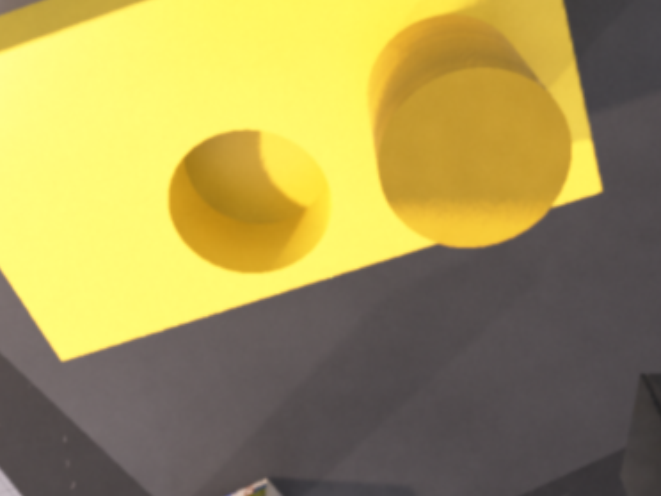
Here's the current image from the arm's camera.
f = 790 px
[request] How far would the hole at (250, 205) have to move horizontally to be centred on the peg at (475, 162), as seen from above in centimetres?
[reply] 5
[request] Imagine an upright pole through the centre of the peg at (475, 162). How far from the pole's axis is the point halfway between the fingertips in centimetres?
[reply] 3
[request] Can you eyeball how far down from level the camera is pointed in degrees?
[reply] 60
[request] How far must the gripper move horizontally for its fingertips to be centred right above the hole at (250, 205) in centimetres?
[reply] 2
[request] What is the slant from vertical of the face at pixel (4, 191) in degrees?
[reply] 90
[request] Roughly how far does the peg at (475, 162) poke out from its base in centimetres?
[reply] 4
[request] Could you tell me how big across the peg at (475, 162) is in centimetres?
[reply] 3
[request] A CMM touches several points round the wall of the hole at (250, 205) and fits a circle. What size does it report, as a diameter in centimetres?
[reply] 4
